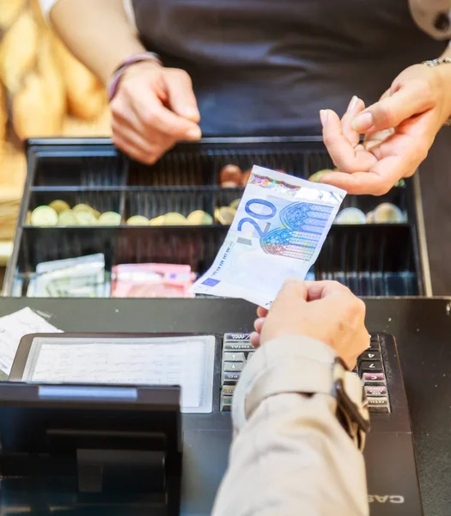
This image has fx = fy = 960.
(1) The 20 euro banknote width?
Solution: Around 7.2 cm across.
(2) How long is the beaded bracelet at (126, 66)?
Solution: Looks like 5.8 cm.
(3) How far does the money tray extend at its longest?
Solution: Around 38.0 cm long.
